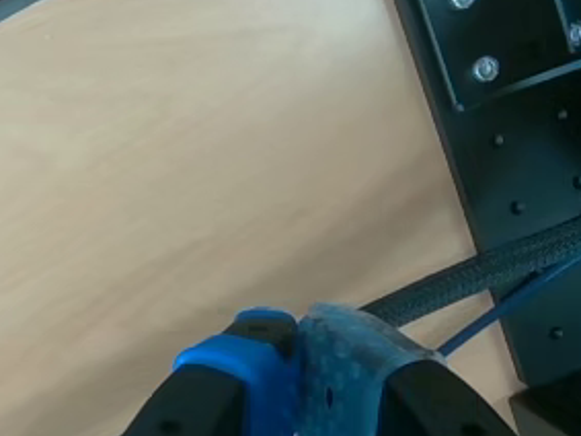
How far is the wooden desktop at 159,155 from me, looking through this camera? about 33.6 cm
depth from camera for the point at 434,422 about 9.2 cm
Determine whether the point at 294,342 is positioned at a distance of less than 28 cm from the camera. yes
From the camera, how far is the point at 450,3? about 33.8 cm
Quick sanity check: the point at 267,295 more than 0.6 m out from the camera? no
